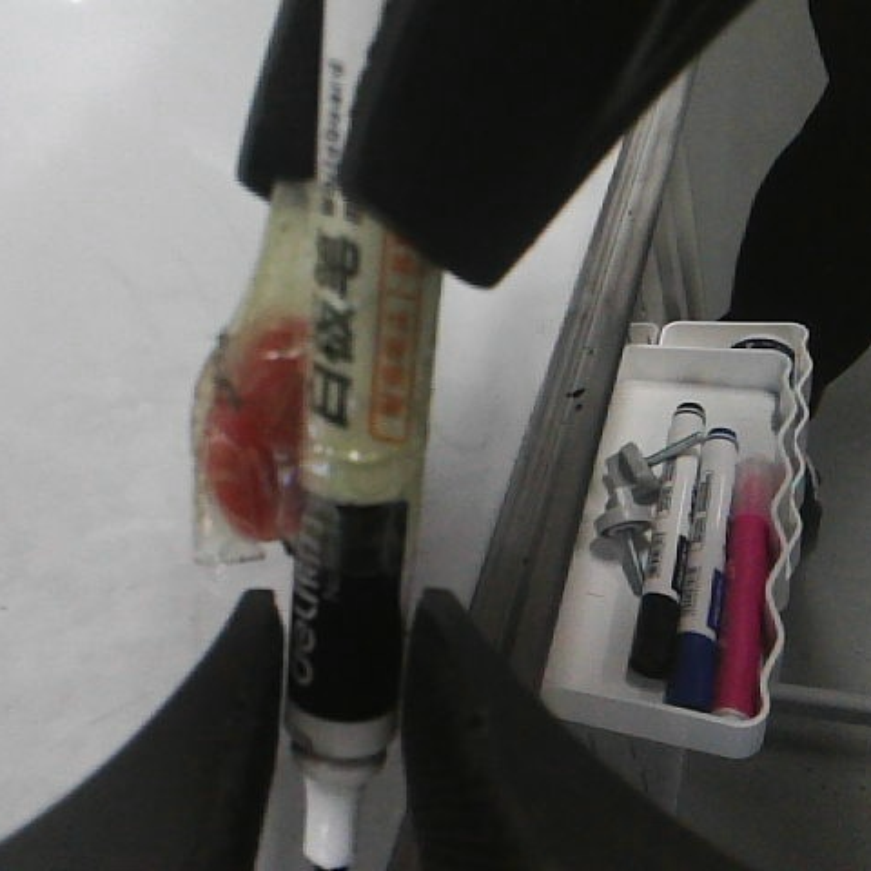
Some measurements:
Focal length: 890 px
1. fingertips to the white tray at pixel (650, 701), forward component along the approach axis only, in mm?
About 194 mm.
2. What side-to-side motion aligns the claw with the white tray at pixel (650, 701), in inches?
Right by 4.9 in.
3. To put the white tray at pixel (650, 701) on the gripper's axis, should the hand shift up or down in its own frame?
Down.
